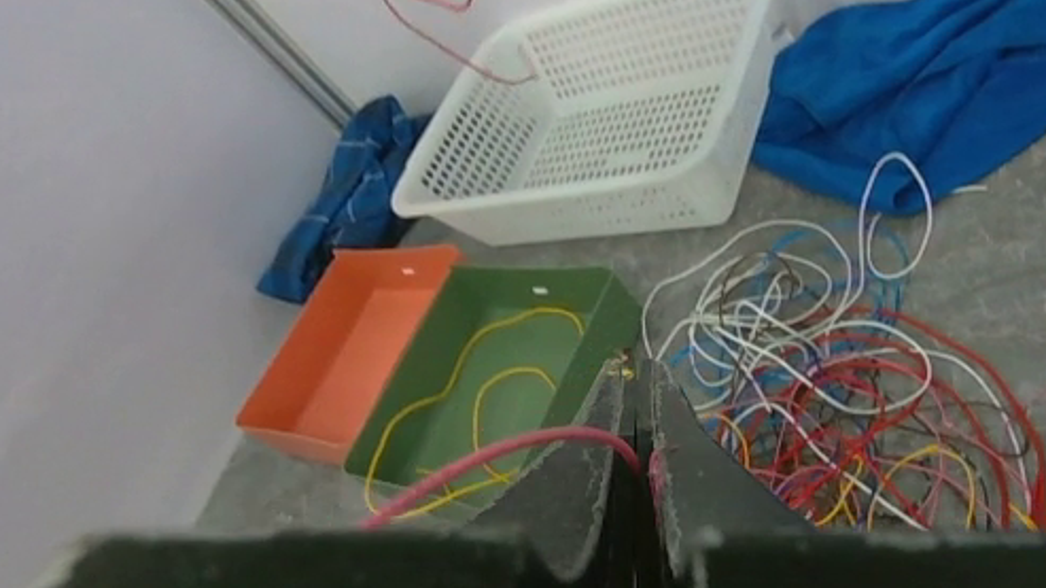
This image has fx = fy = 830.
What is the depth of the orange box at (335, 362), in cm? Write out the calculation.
Physical size ≈ 21.0 cm
Edges: (283, 449), (403, 249)
Apparent size = √((403 − 283)² + (449 − 249)²) = 233 px
Depth = focal length × physical size / apparent size = 830 × 21.0 / 233 = 74.8 cm
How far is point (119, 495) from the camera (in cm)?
81.9
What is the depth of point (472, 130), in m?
0.85
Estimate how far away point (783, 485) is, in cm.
51.2
